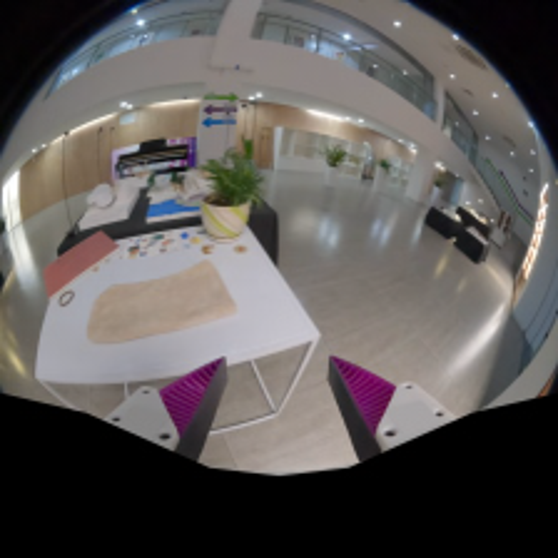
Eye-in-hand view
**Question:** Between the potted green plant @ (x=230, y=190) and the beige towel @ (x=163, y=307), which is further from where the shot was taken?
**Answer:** The potted green plant.

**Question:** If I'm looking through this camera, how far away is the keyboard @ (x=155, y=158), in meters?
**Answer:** 2.895 m.

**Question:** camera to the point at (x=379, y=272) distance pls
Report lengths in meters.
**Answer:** 2.322 m.

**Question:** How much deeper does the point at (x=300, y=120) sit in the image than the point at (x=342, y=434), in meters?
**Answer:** 4.058 m.

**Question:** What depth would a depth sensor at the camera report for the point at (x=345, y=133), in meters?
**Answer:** 5.626 m.

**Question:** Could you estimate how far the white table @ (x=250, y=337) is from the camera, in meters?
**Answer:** 0.473 m.

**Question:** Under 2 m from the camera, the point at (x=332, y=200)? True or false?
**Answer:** False.

